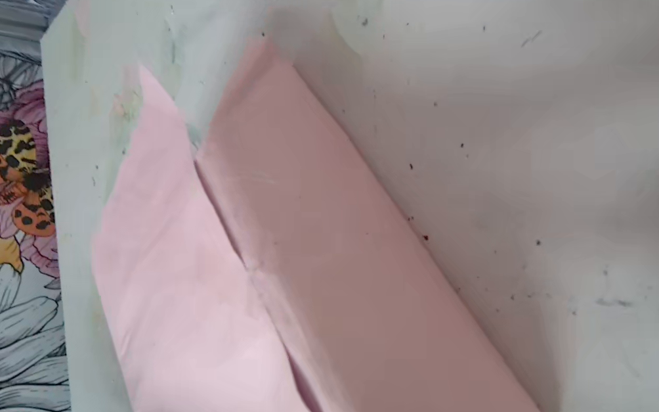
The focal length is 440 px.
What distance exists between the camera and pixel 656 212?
11.7 cm

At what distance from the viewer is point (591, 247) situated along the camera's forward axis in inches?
5.15

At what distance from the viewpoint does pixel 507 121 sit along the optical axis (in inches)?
5.95

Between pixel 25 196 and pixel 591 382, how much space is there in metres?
0.751

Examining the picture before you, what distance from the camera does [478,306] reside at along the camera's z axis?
16.4 cm

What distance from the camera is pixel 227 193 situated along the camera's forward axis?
14.8cm

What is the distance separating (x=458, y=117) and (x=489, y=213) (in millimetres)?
37

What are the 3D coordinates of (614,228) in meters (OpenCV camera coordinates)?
(0.089, 0.007, 0.126)

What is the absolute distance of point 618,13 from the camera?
122 mm

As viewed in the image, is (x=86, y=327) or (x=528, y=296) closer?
(x=528, y=296)

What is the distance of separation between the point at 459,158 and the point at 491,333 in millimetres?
64

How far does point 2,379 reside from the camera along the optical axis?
25.74 inches

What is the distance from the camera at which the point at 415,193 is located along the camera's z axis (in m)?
0.185

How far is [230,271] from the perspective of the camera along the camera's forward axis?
142 millimetres

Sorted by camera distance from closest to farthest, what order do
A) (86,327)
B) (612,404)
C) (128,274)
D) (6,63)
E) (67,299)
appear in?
(612,404)
(128,274)
(86,327)
(67,299)
(6,63)

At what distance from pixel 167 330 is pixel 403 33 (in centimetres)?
14.6

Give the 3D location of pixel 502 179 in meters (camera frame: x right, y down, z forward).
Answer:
(0.064, -0.009, 0.154)

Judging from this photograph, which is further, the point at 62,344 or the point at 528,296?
the point at 62,344

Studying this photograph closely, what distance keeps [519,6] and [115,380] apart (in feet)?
1.669

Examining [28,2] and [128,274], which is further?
[28,2]

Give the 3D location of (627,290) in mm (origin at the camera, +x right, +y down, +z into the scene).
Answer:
(92, 24, 123)

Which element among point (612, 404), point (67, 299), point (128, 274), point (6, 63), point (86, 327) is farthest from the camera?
point (6, 63)

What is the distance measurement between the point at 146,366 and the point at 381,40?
0.163 m
